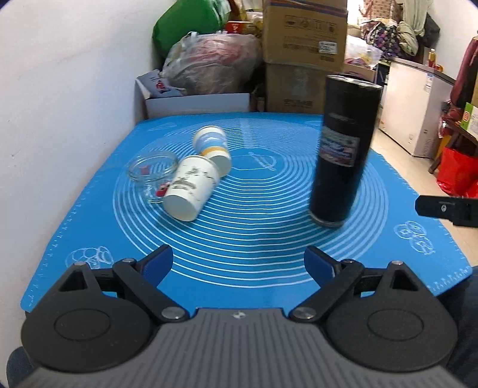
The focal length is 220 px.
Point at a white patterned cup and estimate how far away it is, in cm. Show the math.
Pixel: (196, 178)
Opposite edges: (176, 218), (206, 158)
Apparent size = √((206 − 176)² + (218 − 158)²) = 67 px
Actual size ≈ 9.8 cm
Distance from the camera = focal length × actual size / apparent size = 220 × 9.8 / 67 = 32.2 cm
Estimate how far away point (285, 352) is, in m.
0.04
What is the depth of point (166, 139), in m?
0.56
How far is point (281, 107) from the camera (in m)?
0.78
